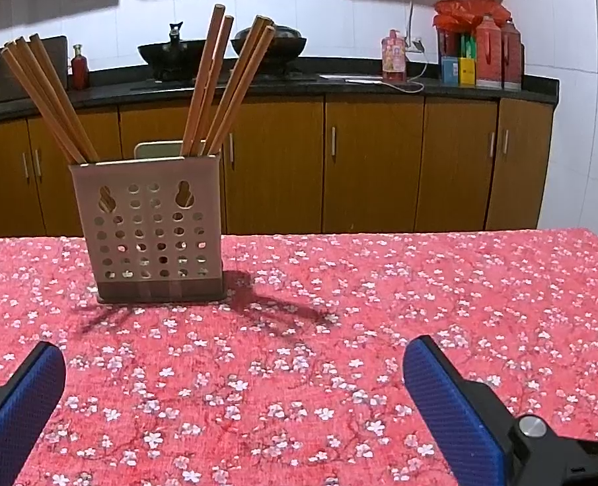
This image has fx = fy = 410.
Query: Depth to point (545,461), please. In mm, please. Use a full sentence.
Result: The camera sees point (545,461) at a depth of 59 millimetres.
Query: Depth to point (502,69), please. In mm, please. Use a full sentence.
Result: The camera sees point (502,69) at a depth of 1721 millimetres.
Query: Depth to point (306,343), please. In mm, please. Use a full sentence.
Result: The camera sees point (306,343) at a depth of 337 millimetres.
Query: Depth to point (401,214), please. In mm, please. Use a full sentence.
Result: The camera sees point (401,214) at a depth of 1708 millimetres.
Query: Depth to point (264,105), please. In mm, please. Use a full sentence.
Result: The camera sees point (264,105) at a depth of 1422 millimetres.
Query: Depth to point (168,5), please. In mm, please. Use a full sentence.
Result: The camera sees point (168,5) at a depth of 1668 millimetres.
